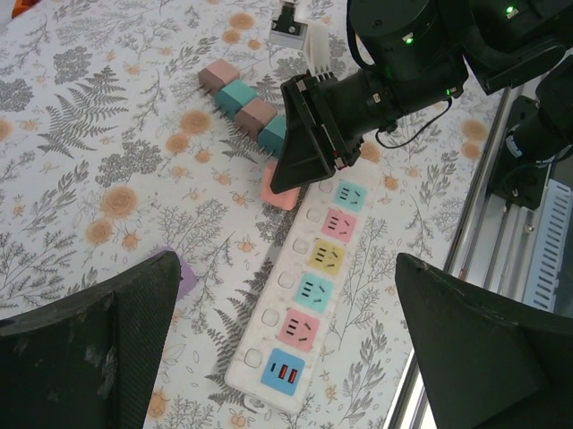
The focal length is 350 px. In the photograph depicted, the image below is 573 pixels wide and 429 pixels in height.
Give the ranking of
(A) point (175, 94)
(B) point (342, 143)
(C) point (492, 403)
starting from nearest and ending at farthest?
(C) point (492, 403)
(B) point (342, 143)
(A) point (175, 94)

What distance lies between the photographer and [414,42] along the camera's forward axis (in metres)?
0.238

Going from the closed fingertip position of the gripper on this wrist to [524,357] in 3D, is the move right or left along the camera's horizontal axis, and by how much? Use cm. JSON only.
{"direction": "right", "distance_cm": 4.5}

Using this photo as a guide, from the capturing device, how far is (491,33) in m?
0.263

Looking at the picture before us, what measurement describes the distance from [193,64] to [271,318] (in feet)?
1.276

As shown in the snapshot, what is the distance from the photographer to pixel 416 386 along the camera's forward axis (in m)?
0.371

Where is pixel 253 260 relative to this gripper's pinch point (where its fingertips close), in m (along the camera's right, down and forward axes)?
(-0.035, 0.034, 0.258)

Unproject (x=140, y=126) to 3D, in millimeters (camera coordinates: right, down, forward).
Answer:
(-191, -119, 467)

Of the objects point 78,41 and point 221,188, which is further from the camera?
point 78,41

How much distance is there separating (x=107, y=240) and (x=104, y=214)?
0.111 feet

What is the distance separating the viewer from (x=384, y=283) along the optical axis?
412 mm

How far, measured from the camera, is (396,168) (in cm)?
48.0

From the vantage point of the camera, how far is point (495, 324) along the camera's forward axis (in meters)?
0.075

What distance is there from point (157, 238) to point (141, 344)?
1.023 ft

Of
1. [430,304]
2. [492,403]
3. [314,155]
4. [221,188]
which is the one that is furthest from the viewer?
[221,188]

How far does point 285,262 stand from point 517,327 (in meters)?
0.314

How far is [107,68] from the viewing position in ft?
1.644

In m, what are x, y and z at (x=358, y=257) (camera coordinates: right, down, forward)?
(0.091, 0.051, 0.422)

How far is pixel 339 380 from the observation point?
0.364 m

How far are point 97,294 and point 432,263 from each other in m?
0.409

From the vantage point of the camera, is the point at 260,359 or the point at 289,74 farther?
the point at 289,74

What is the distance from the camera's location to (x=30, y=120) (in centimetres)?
45.3

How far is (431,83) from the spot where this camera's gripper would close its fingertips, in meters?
0.222

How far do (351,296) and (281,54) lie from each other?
383mm

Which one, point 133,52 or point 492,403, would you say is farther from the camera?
point 133,52

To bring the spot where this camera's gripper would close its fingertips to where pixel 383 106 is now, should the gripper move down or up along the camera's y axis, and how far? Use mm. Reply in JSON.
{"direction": "up", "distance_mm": 114}

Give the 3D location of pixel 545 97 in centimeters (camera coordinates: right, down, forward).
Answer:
(32.2, -14.4, 42.6)
